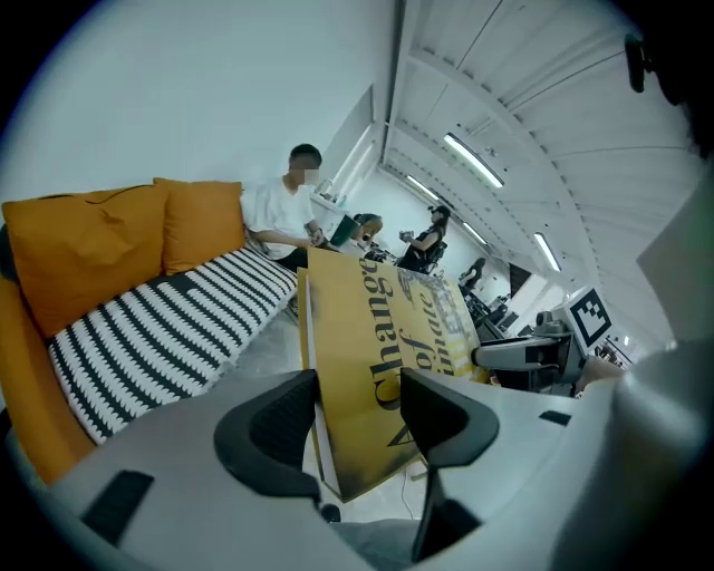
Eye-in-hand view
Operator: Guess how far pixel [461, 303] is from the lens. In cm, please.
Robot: 20.7 centimetres
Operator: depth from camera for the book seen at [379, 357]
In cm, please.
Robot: 11.6 centimetres
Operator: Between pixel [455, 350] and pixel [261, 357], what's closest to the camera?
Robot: pixel [455, 350]
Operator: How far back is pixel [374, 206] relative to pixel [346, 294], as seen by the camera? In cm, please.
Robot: 482.1 centimetres
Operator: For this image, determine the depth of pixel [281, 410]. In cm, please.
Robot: 6.6 centimetres
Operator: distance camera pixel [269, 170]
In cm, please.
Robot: 101.9 centimetres
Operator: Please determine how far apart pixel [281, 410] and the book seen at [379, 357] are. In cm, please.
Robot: 7.3 centimetres
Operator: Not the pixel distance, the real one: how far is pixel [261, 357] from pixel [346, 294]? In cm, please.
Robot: 94.7 centimetres
